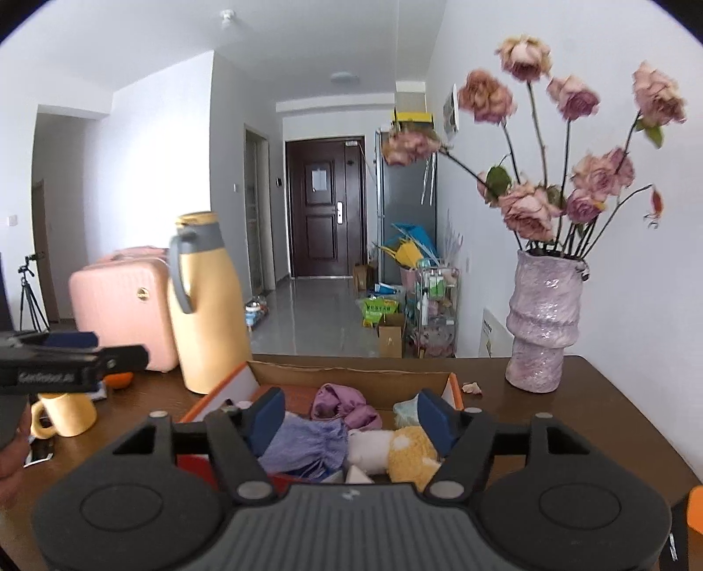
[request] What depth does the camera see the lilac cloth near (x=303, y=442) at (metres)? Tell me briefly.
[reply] I'd estimate 0.33 metres.
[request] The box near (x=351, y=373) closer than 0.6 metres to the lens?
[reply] yep
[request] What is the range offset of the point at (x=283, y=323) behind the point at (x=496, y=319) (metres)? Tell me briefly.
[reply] Something like 1.80 metres.
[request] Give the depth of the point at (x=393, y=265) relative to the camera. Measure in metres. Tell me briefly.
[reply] The point at (x=393, y=265) sits about 3.04 metres away.
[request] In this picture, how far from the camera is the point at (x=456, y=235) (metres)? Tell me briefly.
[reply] The camera is 2.13 metres from the point at (x=456, y=235).
